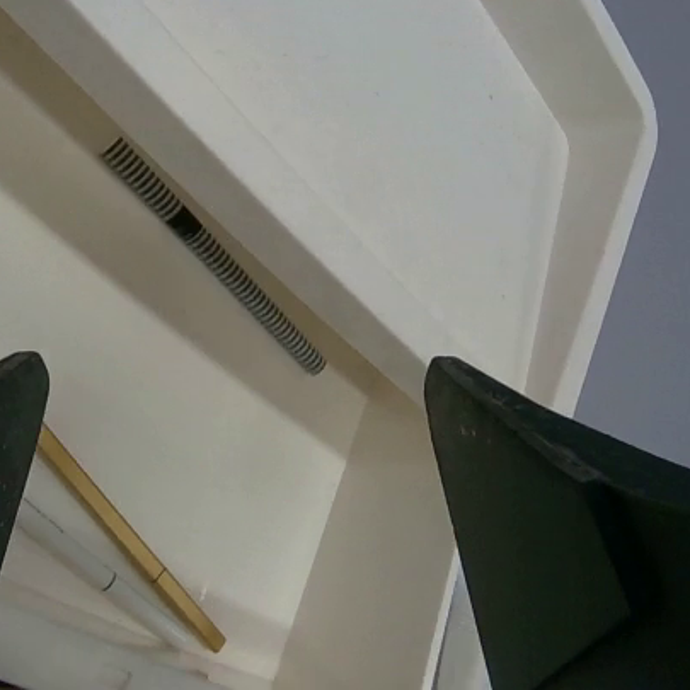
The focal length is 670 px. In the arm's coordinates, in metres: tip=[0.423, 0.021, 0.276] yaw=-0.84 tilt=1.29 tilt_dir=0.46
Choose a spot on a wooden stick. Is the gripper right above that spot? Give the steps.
Wooden stick: at (53, 452)
Spot straight below the gripper: (46, 407)
Error right in the image ≈ 0.004 m
Error up in the image ≈ -0.014 m
Image right, in the arm's axes = (cos(yaw), sin(yaw)) = (cos(-0.84), sin(-0.84)) = (0.667, -0.745)
Image up, in the arm's axes = (-sin(yaw), cos(yaw)) = (0.745, 0.667)
Move = error right × image right + error up × image up = 0.004 × (0.667, -0.745) + (-0.014) × (0.745, 0.667) = (-0.008, -0.012) m
New position = tip + move = (0.423, 0.021) + (-0.008, -0.012) = (0.415, 0.009) m
Length of the move = √((-0.008)² + (-0.012)²) = 0.014 m
Lined up (within 0.02 m)? 0.014 < 0.02, so yes
